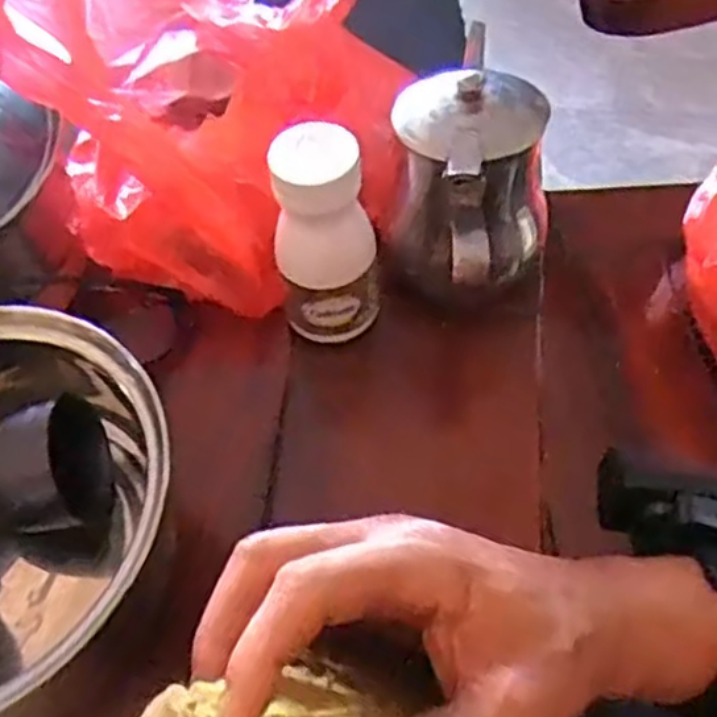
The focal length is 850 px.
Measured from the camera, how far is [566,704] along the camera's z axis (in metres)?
0.28

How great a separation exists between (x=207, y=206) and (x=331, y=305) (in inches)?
3.12

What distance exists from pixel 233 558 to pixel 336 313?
0.17 m

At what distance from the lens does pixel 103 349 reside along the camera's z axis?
0.34 metres

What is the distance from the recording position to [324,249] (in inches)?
15.60

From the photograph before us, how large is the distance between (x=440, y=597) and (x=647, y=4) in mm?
567

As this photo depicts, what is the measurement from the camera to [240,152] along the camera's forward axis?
44.0 cm

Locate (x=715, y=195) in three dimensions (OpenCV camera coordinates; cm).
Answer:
(29.1, -13.3, 69.8)

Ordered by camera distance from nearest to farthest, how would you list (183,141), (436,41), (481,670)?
(481,670) < (183,141) < (436,41)

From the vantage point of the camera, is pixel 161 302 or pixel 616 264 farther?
pixel 616 264

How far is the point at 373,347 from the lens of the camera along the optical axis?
47.5cm

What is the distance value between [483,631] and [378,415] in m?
0.23

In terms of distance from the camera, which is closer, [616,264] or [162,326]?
[162,326]

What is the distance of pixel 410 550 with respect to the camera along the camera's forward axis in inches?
10.95

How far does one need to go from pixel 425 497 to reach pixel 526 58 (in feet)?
3.66

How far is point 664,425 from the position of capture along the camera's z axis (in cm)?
86.7

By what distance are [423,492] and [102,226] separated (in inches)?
9.47

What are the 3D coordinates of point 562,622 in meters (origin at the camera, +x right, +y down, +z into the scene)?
(0.068, 0.088, 0.290)

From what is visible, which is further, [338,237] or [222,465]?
[222,465]

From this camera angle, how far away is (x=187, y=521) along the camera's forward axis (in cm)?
44.8

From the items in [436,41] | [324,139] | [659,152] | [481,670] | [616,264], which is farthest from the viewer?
[659,152]

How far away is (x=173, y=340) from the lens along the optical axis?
450 millimetres

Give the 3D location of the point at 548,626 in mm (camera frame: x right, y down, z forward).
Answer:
(63, 88, 286)
